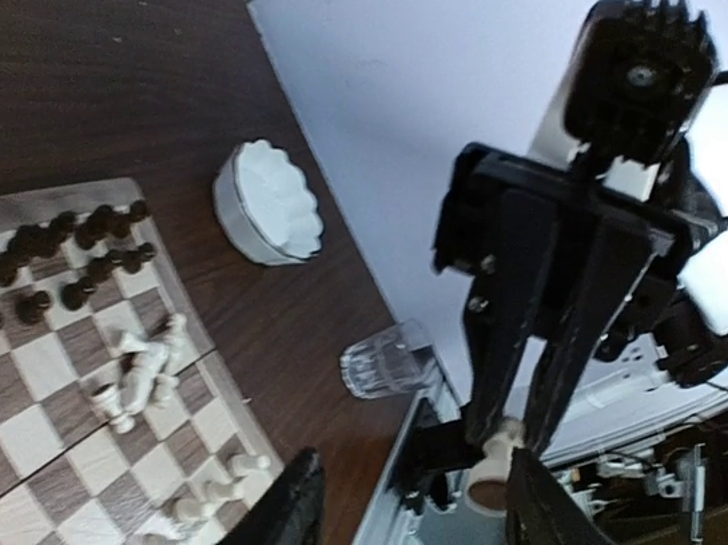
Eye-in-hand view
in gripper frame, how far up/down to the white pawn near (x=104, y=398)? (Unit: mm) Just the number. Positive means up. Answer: -72
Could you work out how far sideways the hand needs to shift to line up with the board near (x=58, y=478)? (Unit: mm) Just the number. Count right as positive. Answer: -180
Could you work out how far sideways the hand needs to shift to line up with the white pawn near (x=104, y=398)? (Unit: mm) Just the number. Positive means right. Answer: -168
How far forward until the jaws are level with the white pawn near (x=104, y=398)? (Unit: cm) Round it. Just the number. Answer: 8
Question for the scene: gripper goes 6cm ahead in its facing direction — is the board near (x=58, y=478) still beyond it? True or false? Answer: False
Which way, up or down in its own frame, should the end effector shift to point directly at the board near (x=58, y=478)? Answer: down
